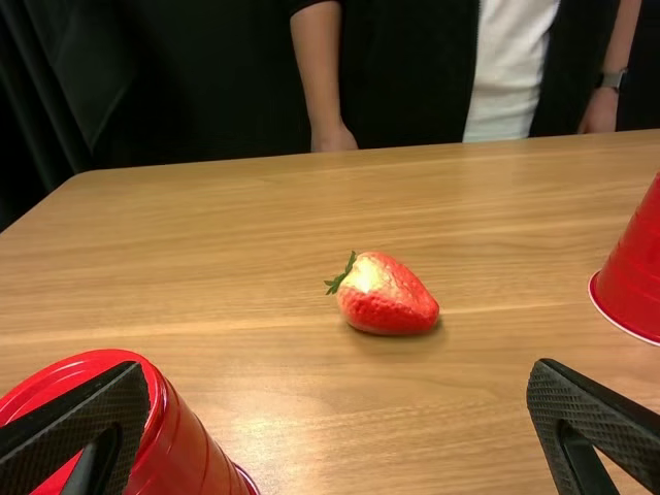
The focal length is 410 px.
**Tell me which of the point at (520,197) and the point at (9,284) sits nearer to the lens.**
the point at (9,284)

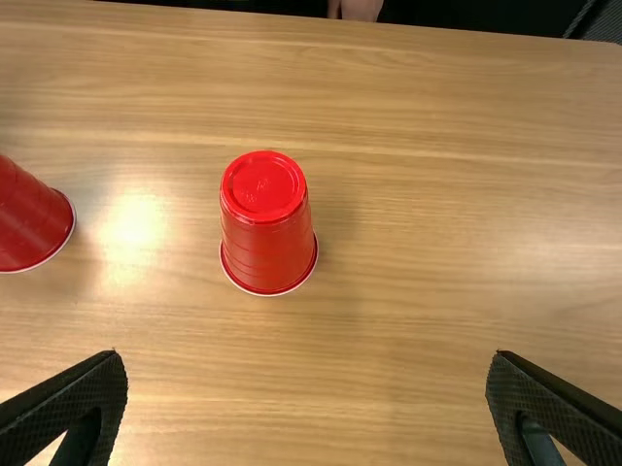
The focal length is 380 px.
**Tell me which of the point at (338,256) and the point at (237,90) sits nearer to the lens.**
the point at (338,256)

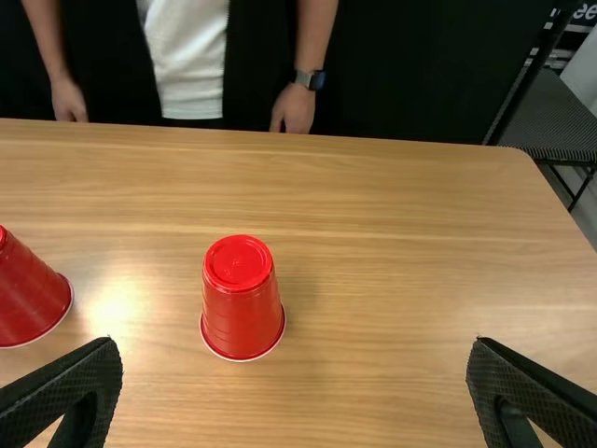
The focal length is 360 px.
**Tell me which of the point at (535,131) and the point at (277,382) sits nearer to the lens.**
the point at (277,382)

